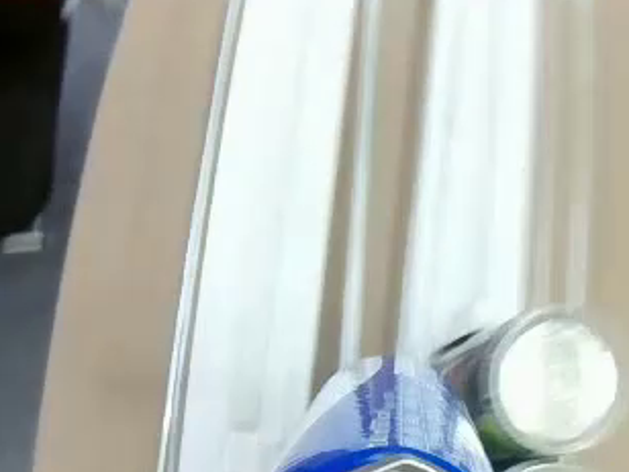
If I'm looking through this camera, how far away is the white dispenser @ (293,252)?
408mm

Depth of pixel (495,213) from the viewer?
424mm

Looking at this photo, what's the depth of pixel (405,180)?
426mm

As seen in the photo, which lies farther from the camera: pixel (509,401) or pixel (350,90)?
Pixel (350,90)

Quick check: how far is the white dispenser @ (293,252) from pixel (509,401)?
181mm

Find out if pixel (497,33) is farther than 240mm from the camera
Yes

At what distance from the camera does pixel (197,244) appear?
406mm

